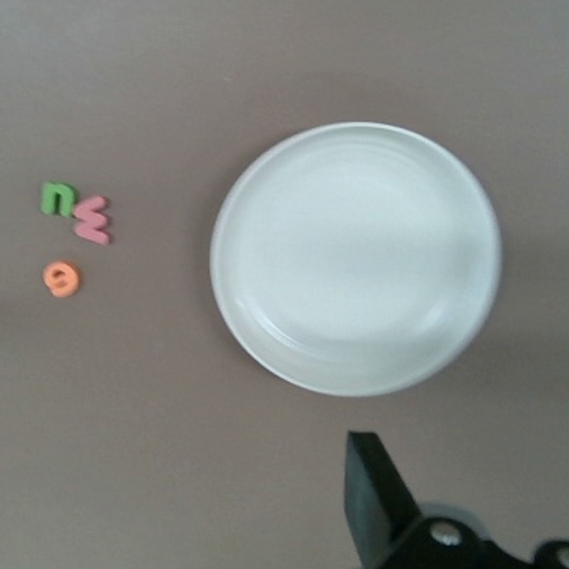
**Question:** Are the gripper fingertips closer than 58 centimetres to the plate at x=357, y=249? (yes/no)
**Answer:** yes

